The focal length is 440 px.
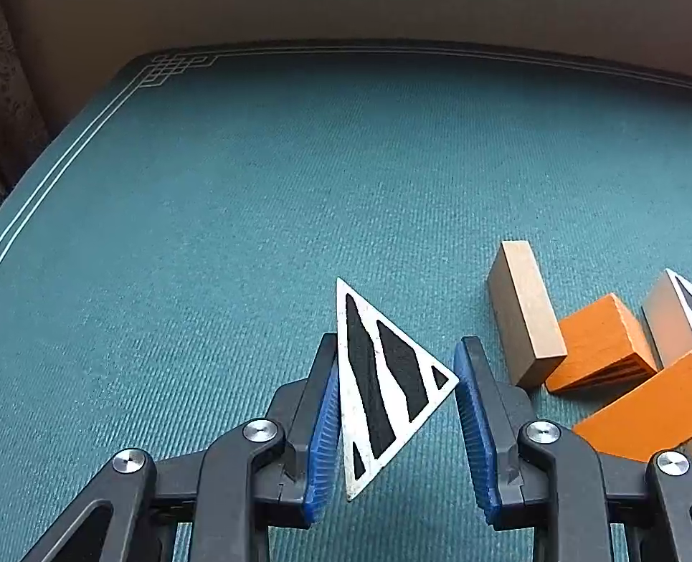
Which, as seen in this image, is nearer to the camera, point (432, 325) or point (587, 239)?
point (432, 325)

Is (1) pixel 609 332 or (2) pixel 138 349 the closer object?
(1) pixel 609 332

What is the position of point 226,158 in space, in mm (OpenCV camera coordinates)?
(-81, -80, 281)

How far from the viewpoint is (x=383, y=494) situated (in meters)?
0.148

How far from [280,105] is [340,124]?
0.190 ft

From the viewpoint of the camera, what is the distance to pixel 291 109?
315 millimetres

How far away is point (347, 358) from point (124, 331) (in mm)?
144

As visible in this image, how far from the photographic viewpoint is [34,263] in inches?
9.13

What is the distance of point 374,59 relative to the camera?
36.5cm

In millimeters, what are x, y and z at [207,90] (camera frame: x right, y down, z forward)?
(-125, -162, 348)

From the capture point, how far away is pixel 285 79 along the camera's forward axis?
0.349 metres

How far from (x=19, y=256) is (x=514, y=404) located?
297 mm

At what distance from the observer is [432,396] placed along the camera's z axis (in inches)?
3.91

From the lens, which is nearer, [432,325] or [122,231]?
[432,325]

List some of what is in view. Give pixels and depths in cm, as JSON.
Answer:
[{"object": "green tabletop", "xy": [254, 192], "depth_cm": 25.7}, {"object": "zebra-striped wedge", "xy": [386, 386], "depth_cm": 10.2}]

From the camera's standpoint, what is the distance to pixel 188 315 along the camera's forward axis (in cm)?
20.4

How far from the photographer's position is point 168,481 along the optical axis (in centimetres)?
7.6

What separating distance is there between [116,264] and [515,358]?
0.210 m
